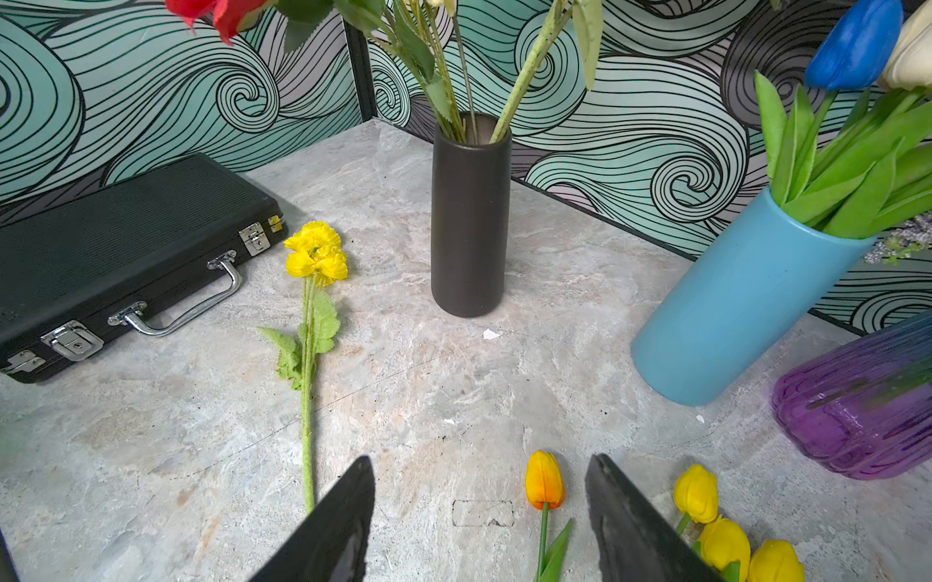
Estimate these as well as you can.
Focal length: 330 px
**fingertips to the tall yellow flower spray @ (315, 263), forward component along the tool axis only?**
Around 0.331 metres

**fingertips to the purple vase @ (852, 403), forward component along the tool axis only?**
Around 0.169 metres

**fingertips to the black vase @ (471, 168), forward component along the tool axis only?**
Around 0.247 metres

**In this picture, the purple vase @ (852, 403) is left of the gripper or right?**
Right

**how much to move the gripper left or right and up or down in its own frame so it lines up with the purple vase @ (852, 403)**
0.354 metres right, 0.139 metres down

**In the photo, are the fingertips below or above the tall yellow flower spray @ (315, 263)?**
Below

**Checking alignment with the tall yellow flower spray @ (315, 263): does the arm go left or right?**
Left

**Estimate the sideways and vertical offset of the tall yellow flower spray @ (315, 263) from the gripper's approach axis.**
0.211 metres left, 0.076 metres down

